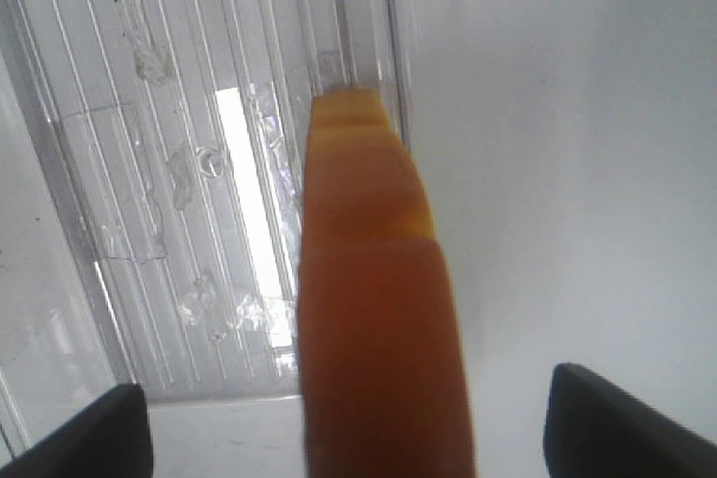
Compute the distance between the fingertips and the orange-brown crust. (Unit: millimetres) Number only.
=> 53
